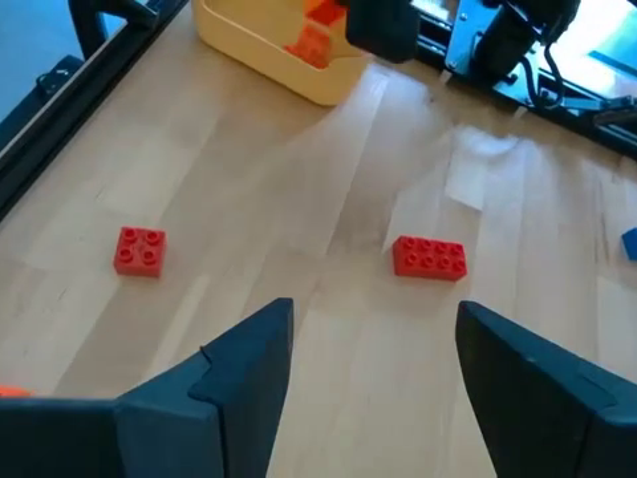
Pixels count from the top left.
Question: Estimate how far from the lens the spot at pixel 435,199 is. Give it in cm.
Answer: around 44.9 centimetres

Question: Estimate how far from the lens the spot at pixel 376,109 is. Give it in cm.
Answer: around 48.7 centimetres

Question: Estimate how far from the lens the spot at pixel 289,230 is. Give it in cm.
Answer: around 39.0 centimetres

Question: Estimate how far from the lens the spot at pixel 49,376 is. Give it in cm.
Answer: around 29.3 centimetres

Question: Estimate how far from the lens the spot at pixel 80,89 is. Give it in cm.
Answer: around 38.8 centimetres

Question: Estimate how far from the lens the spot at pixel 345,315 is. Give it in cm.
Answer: around 36.5 centimetres

